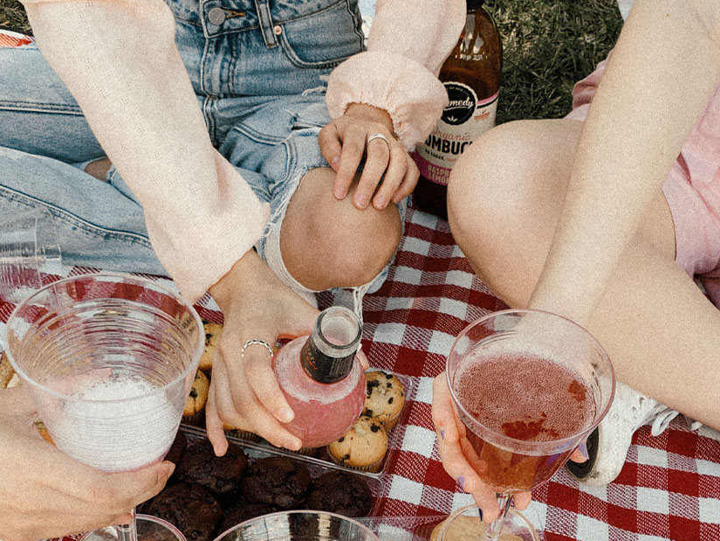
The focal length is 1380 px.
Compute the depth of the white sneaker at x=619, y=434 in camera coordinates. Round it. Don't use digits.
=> One hundred four centimetres
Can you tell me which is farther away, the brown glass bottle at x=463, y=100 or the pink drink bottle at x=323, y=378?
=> The brown glass bottle
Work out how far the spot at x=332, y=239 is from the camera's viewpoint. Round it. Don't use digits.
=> One hundred seven centimetres
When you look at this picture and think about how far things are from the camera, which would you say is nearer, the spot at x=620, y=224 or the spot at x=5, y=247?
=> The spot at x=620, y=224
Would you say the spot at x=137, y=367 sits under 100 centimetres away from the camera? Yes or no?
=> Yes
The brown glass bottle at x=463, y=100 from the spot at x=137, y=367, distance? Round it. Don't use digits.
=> Forty-nine centimetres
